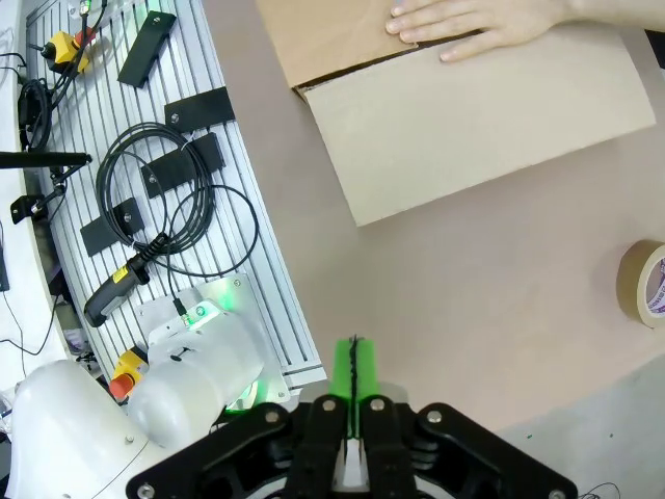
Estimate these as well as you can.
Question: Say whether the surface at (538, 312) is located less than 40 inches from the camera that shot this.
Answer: yes

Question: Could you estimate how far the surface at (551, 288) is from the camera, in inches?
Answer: 15.9 inches

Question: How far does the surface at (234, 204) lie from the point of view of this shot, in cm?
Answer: 57.8 centimetres

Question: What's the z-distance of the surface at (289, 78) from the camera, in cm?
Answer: 29.3 centimetres

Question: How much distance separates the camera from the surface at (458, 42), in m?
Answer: 0.275 metres

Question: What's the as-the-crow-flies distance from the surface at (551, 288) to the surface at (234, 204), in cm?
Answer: 47.9 centimetres

